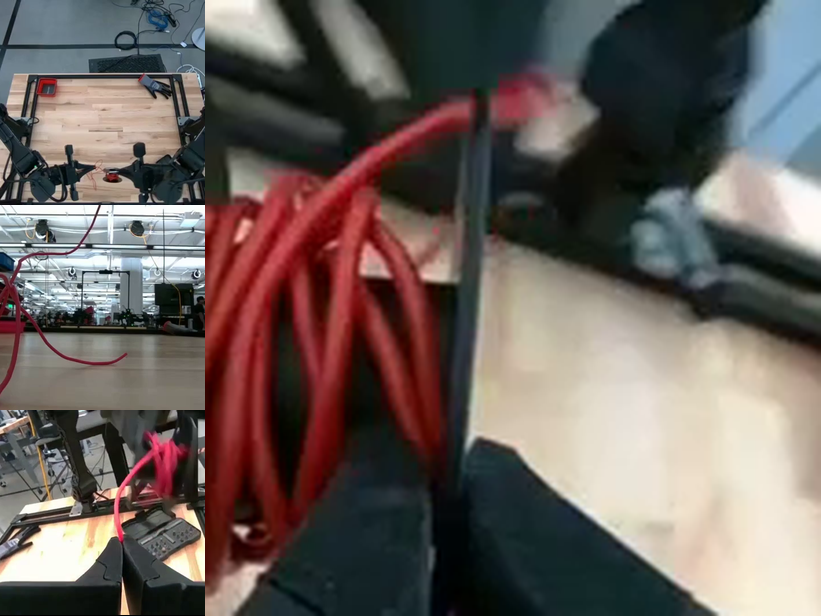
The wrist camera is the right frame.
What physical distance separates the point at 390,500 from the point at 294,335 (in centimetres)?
3.6

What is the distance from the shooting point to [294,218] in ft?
0.40

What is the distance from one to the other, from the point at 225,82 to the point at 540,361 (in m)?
0.24

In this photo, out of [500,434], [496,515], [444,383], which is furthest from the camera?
[500,434]

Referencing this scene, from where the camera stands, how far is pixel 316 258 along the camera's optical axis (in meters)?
0.12

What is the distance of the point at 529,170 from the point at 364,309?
0.63 metres

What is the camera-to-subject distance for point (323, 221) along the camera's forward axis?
0.12m

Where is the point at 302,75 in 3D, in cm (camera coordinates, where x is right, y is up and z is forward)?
(-12.5, 13.7, 68.5)

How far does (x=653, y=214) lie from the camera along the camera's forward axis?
75.2 centimetres

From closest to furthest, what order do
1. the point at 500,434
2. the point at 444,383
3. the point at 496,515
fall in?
the point at 496,515 → the point at 444,383 → the point at 500,434

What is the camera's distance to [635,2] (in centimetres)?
63.5

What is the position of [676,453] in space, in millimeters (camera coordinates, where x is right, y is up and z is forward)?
(86, -79, 673)

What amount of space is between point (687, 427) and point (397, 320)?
58.7 cm

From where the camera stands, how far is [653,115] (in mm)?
653

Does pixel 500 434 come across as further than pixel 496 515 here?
Yes

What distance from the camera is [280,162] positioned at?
0.67 m

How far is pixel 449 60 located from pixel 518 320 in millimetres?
499

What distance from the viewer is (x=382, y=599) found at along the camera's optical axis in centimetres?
7.2

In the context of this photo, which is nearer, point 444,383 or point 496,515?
point 496,515

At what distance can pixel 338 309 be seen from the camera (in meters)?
0.12

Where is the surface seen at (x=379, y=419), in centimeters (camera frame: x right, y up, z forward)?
(-1.3, -1.1, 11.5)

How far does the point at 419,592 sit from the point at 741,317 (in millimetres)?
716
